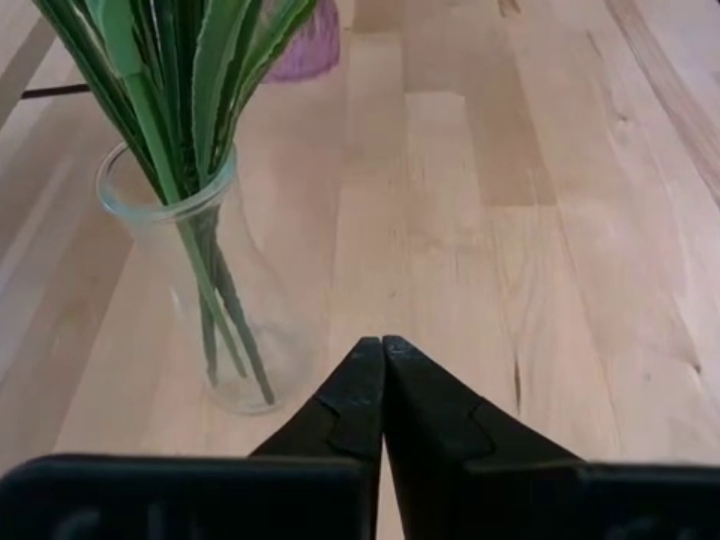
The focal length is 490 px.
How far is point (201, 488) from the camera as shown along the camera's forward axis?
3.5 cm

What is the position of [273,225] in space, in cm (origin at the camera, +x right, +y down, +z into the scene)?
(-5.9, -3.0, 32.7)

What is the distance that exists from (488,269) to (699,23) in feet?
1.109

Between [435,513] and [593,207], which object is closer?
[435,513]

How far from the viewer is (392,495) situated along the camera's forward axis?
224 millimetres

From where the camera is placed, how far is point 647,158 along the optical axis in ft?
1.142

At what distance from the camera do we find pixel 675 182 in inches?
13.14

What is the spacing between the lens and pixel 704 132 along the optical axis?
36.1cm

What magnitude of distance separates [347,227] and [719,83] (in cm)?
31.4

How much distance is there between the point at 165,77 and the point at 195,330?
0.110 metres

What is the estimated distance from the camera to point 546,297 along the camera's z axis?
0.284 meters

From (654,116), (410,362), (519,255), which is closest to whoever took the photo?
(410,362)

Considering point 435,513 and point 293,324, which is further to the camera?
point 293,324

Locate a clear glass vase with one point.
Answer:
(212, 285)

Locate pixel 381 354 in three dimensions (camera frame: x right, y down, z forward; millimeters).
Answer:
(4, 16, 93)

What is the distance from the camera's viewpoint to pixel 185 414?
24.9cm

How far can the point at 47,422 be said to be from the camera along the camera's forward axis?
0.247 metres

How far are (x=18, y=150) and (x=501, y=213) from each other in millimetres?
394
